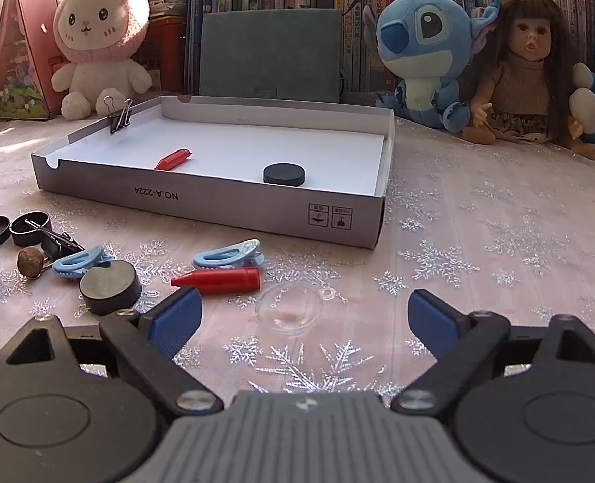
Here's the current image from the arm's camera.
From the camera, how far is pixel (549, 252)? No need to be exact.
22 cm or so.
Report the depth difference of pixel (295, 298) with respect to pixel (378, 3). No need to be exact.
That's about -32 cm.
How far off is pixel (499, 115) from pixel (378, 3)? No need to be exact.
About 27 cm apart.
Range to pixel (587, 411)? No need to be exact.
5 cm.
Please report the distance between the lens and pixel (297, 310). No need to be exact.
19 cm from the camera.
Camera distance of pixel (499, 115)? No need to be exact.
Approximately 45 cm.
